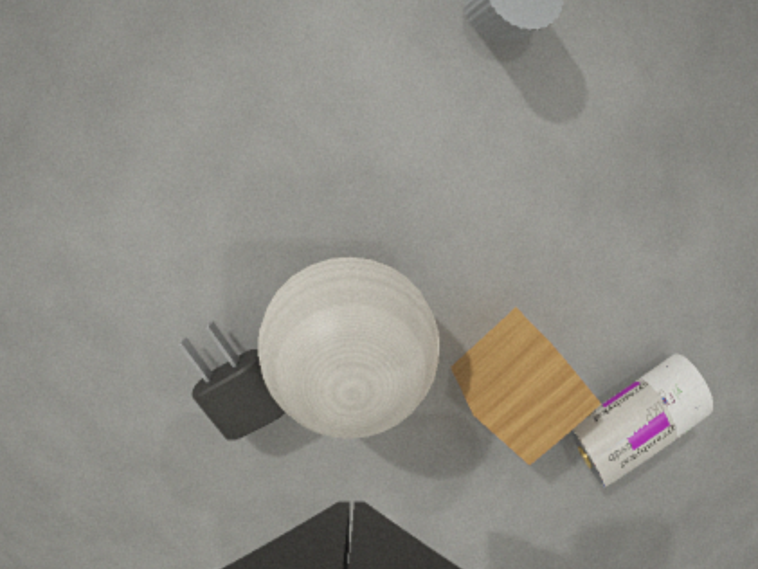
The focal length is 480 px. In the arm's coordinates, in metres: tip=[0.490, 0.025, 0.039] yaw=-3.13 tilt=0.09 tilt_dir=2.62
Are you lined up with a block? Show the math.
Block: pixel (523, 388)
Spot straight below the gripper: (347, 432)
Error right in the picture ~ 0.059 m
Error up in the picture ~ 0.003 m
Picture right, in the arm's axes = (cos(yaw), sin(yaw)) = (cos(-3.13), sin(-3.13)) = (-1.000, -0.012)
Picture up, in the arm's axes = (-sin(yaw), cos(yaw)) = (0.012, -1.000)
Move = error right * picture right + error up * picture up = 0.059 * (-1.000, -0.012) + 0.003 * (0.012, -1.000) = (-0.059, -0.004) m
Target = tip + move = (0.490, 0.025) + (-0.059, -0.004) = (0.431, 0.021) m
Length of the move = sqrt((-0.059)**2 + (-0.004)**2) = 0.059 m
Lined up (within 0.02 m)? 0.059 >= 0.02, so no
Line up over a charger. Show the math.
Charger: pixel (233, 389)
Spot straight below the gripper: (347, 432)
Error right in the picture ~ -0.040 m
Error up in the picture ~ -0.005 m (measured in the arm's xy plane; from this camera angle, the point appears above the landing spot)
Picture right, in the arm's axes = (cos(yaw), sin(yaw)) = (cos(-3.13), sin(-3.13)) = (-1.000, -0.012)
Picture up, in the arm's axes = (-sin(yaw), cos(yaw)) = (0.012, -1.000)
Move = error right * picture right + error up * picture up = -0.040 * (-1.000, -0.012) + (-0.005) * (0.012, -1.000) = (0.040, 0.005) m
Target = tip + move = (0.490, 0.025) + (0.040, 0.005) = (0.530, 0.030) m
Length of the move = sqrt(0.040**2 + 0.005**2) = 0.040 m
Lined up to begin with (within 0.02 m)? 0.040 >= 0.02, so no
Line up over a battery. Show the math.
Battery: pixel (643, 418)
Spot straight below the gripper: (347, 432)
Error right in the picture ~ 0.122 m
Error up in the picture ~ -0.020 m (measured in the arm's xy plane; from this camera angle, the point appears above the landing spot)
Picture right, in the arm's axes = (cos(yaw), sin(yaw)) = (cos(-3.13), sin(-3.13)) = (-1.000, -0.012)
Picture up, in the arm's axes = (-sin(yaw), cos(yaw)) = (0.012, -1.000)
Move = error right * picture right + error up * picture up = 0.122 * (-1.000, -0.012) + (-0.020) * (0.012, -1.000) = (-0.122, 0.019) m
Target = tip + move = (0.490, 0.025) + (-0.122, 0.019) = (0.368, 0.044) m
Length of the move = sqrt((-0.122)**2 + 0.019**2) = 0.123 m
Lined up to begin with (within 0.02 m)? 0.123 >= 0.02, so no
